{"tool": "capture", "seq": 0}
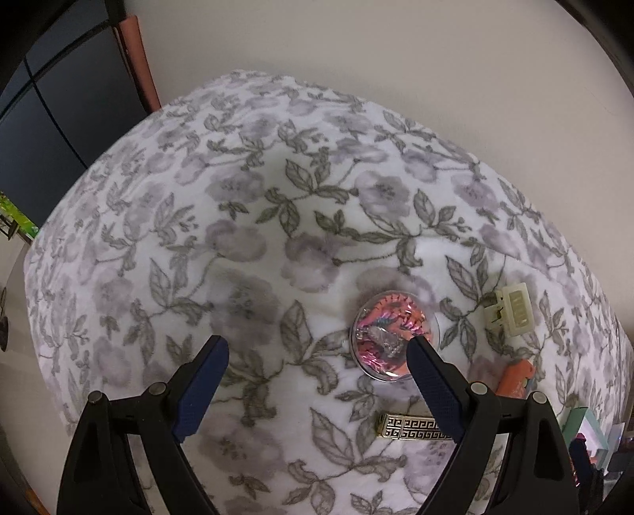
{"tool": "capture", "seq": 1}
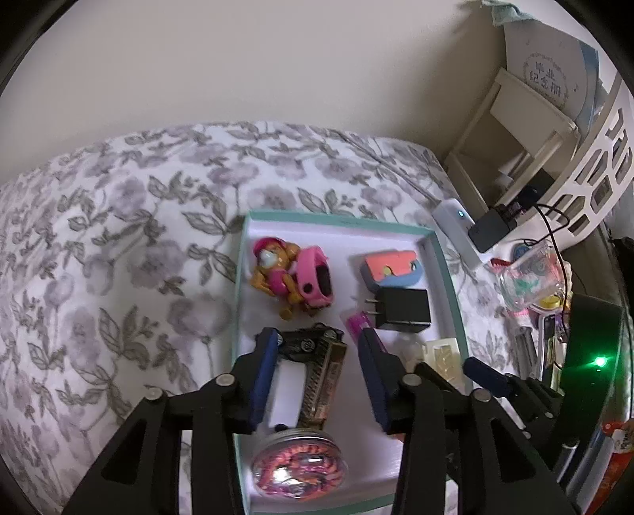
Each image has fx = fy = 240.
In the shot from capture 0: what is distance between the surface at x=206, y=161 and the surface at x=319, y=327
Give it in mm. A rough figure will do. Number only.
256

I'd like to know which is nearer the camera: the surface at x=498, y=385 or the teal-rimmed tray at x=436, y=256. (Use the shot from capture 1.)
surface at x=498, y=385

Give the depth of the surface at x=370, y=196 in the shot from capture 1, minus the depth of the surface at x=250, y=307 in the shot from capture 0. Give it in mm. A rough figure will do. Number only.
130

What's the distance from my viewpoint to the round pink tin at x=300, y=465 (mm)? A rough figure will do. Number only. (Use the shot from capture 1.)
127

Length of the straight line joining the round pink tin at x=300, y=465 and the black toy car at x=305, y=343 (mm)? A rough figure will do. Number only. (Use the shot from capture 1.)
97

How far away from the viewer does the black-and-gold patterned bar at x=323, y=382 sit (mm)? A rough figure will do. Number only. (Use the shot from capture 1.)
166

